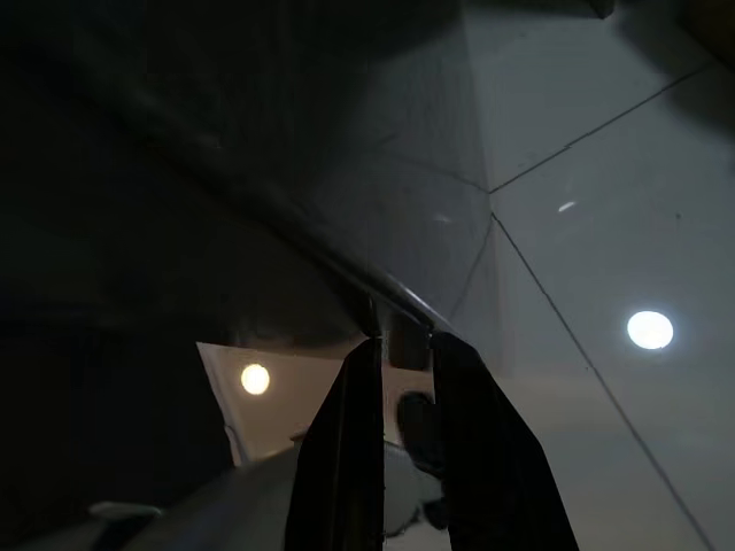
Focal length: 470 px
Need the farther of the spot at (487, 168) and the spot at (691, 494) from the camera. The spot at (487, 168).
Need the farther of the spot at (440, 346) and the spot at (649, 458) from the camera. The spot at (649, 458).
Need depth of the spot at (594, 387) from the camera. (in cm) 65.0 centimetres.
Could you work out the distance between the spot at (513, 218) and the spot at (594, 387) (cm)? 27.5 centimetres.
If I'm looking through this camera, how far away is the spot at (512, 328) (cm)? 70.1 centimetres.
